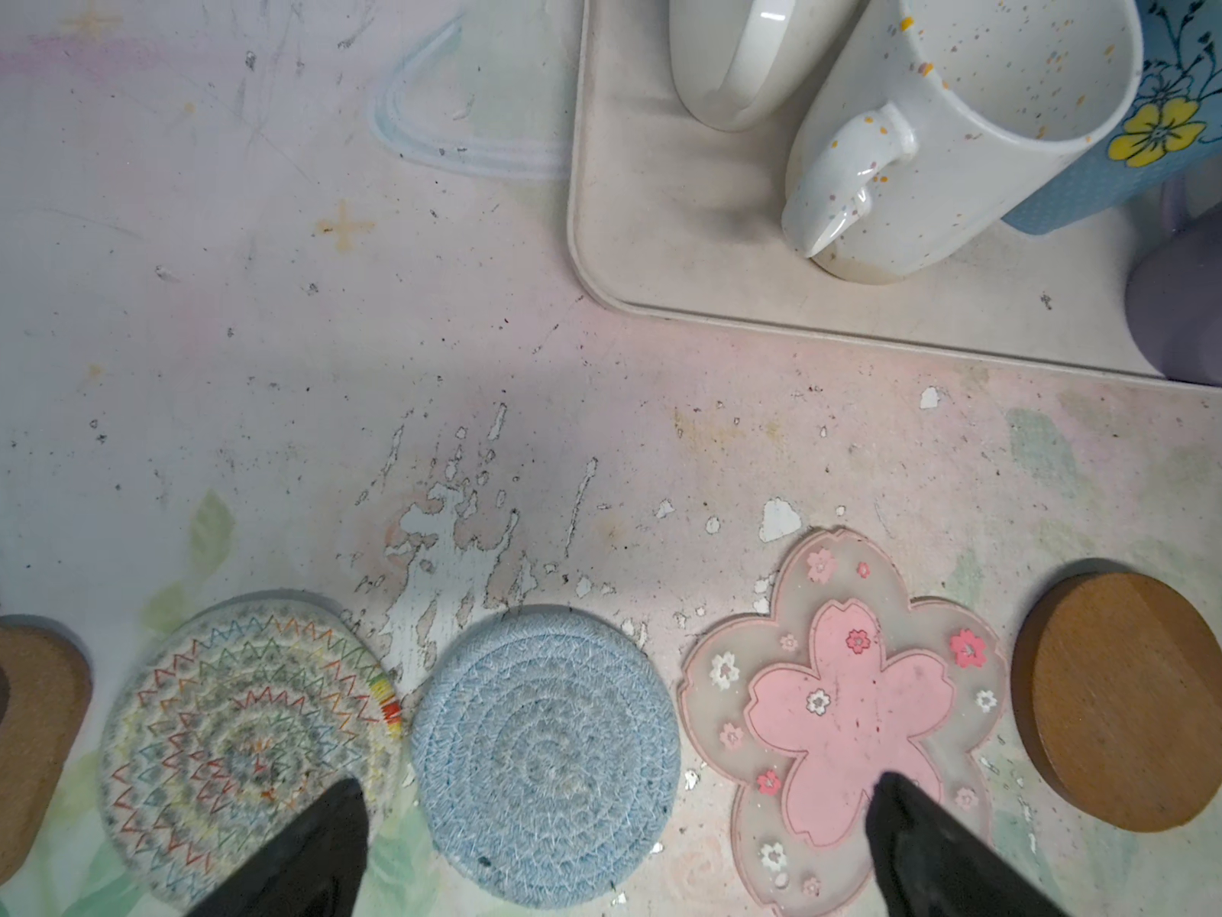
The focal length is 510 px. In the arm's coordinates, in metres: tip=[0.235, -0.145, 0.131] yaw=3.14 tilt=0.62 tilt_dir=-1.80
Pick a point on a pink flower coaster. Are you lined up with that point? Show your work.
Pink flower coaster: at (845, 689)
Where the gripper would land if lowered straight down: (565, 670)
Error right in the picture ~ 0.126 m
Error up in the picture ~ -0.013 m
Picture right, in the arm's axes = (cos(yaw), sin(yaw)) = (cos(3.14), sin(3.14)) = (-1.000, 0.002)
Picture up, in the arm's axes = (-sin(yaw), cos(yaw)) = (-0.002, -1.000)
Move = error right * picture right + error up * picture up = 0.126 * (-1.000, 0.002) + (-0.013) * (-0.002, -1.000) = (-0.126, 0.013) m
New position = tip + move = (0.235, -0.145) + (-0.126, 0.013) = (0.109, -0.132) m
Length of the move = sqrt((-0.126)**2 + 0.013**2) = 0.127 m
Lined up (within 0.02 m)? 0.127 >= 0.02, so no
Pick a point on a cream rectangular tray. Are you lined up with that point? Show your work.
Cream rectangular tray: at (677, 246)
Where the gripper would land if lowered straight down: (565, 670)
Error right in the picture ~ 0.052 m
Error up in the picture ~ 0.181 m
Picture right, in the arm's axes = (cos(yaw), sin(yaw)) = (cos(3.14), sin(3.14)) = (-1.000, 0.002)
Picture up, in the arm's axes = (-sin(yaw), cos(yaw)) = (-0.002, -1.000)
Move = error right * picture right + error up * picture up = 0.052 * (-1.000, 0.002) + 0.181 * (-0.002, -1.000) = (-0.052, -0.181) m
New position = tip + move = (0.235, -0.145) + (-0.052, -0.181) = (0.183, -0.326) m
Length of the move = sqrt((-0.052)**2 + (-0.181)**2) = 0.188 m
Lined up (within 0.02 m)? 0.188 >= 0.02, so no
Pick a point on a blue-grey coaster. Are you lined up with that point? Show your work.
Blue-grey coaster: at (545, 737)
Where the gripper would land if lowered straight down: (565, 670)
Error right in the picture ~ -0.008 m
Error up in the picture ~ -0.024 m
Picture right, in the arm's axes = (cos(yaw), sin(yaw)) = (cos(3.14), sin(3.14)) = (-1.000, 0.002)
Picture up, in the arm's axes = (-sin(yaw), cos(yaw)) = (-0.002, -1.000)
Move = error right * picture right + error up * picture up = -0.008 * (-1.000, 0.002) + (-0.024) * (-0.002, -1.000) = (0.008, 0.024) m
New position = tip + move = (0.235, -0.145) + (0.008, 0.024) = (0.243, -0.121) m
Length of the move = sqrt(0.008**2 + 0.024**2) = 0.025 m
Lined up (within 0.02 m)? 0.025 >= 0.02, so no
